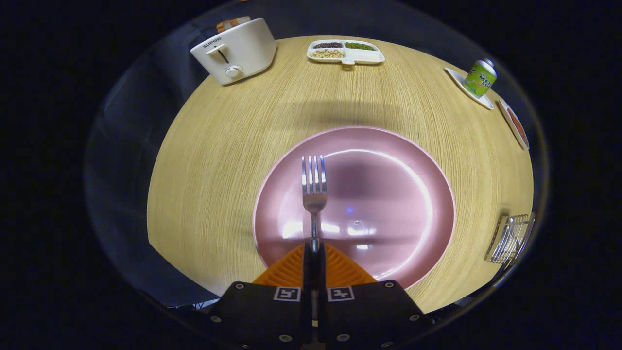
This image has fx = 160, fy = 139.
Query: How far is it from the bench at (219, 160) over to the plate at (388, 160)? Give it in m.
Result: 0.233
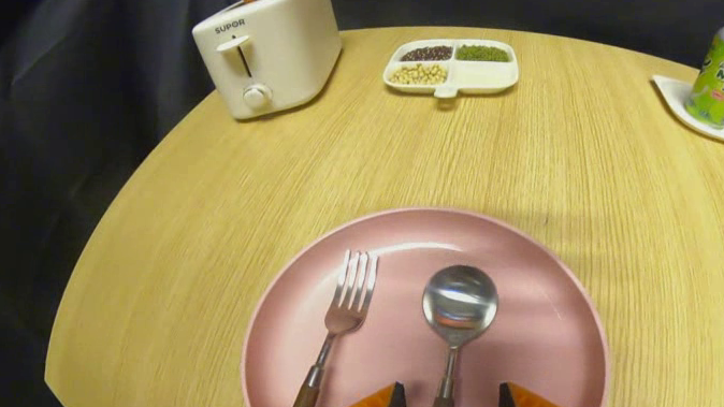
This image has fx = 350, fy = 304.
Query: How far is it from the point at (262, 104) over to the point at (444, 204)? Give it in m.
Result: 0.265
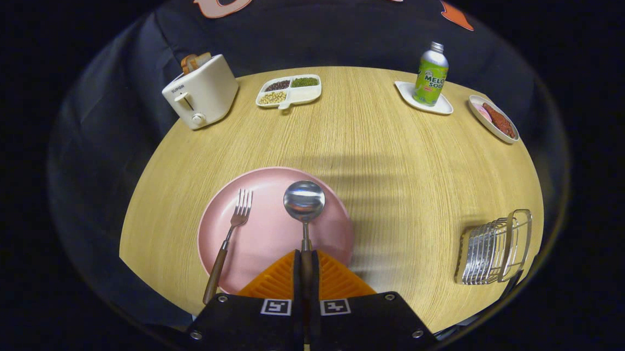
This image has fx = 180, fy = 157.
Query: How far is it from the spoon at (304, 206) over to the desk at (390, 157)? Give it in m.
Result: 0.178
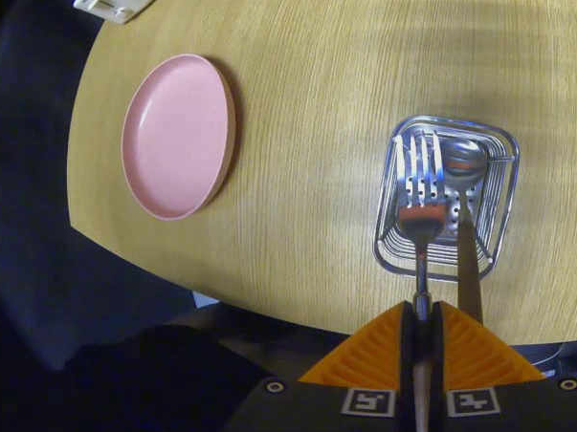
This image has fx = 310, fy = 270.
Query: How far is it from the point at (432, 8) over to the pink plate at (178, 136)? Give it in m.
Result: 0.325
